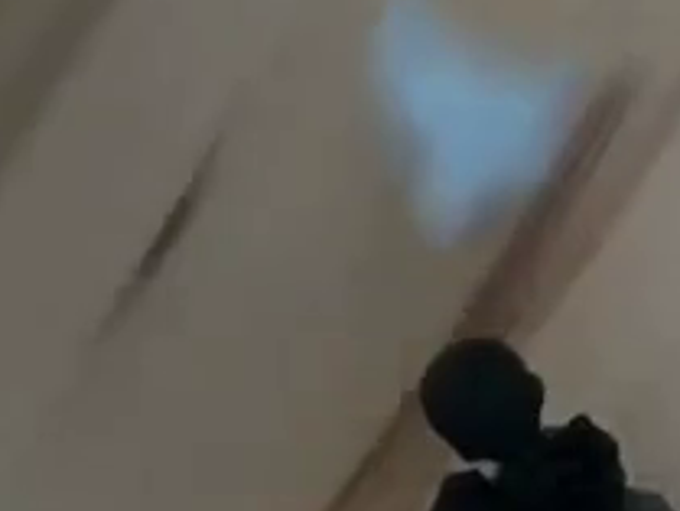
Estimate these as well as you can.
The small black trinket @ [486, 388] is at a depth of 10.4cm.
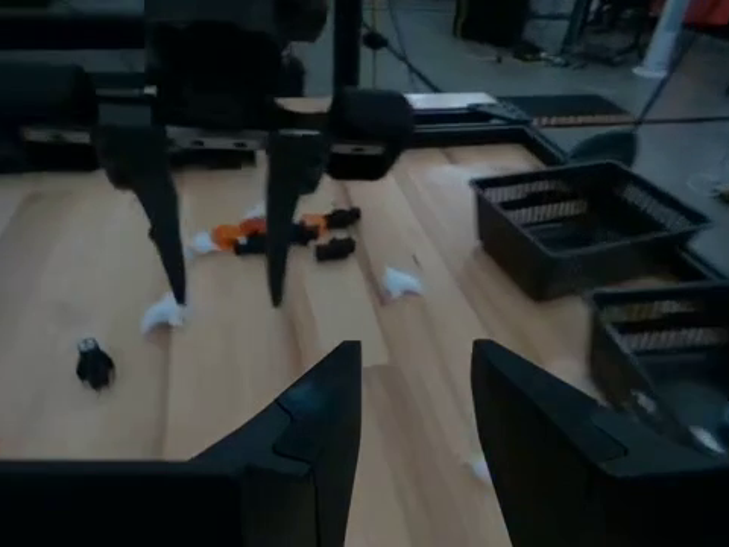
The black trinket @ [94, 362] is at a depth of 28.7cm.
